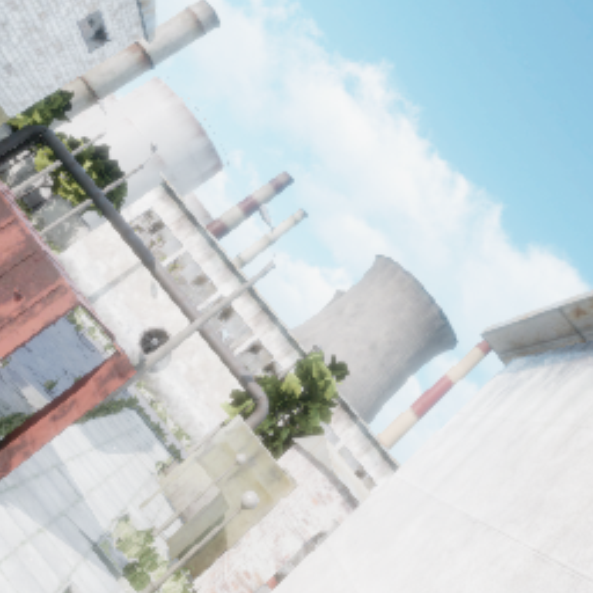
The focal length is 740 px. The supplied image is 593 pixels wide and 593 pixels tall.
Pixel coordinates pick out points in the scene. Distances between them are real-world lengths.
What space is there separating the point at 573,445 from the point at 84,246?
50975mm

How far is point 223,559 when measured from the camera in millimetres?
23483

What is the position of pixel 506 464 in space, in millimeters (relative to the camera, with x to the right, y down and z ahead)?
(2388, 1830, 8341)

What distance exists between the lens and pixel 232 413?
37398 mm

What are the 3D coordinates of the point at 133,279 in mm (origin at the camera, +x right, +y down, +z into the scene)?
(-11114, -1684, 55027)

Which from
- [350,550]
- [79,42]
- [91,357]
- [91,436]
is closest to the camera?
[350,550]

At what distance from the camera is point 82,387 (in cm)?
1611

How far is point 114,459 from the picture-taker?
2722 cm

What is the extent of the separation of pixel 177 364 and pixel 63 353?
2081 centimetres

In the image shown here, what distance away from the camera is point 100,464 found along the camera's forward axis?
2474cm

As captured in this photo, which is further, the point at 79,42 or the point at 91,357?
the point at 91,357

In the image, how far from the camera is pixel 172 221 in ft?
183

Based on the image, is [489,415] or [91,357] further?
[91,357]

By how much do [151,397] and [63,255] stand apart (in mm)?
11672

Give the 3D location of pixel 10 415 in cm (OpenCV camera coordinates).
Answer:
(-627, 250, 1841)

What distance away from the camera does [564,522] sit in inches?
245

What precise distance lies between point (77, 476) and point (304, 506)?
235 inches

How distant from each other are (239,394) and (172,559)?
554 inches

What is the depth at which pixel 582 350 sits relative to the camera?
31.5 feet

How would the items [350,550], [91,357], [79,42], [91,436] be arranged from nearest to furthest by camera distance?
[350,550] < [91,436] < [79,42] < [91,357]

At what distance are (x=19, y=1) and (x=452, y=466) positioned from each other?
2341 cm

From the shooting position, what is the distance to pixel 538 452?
7880 mm
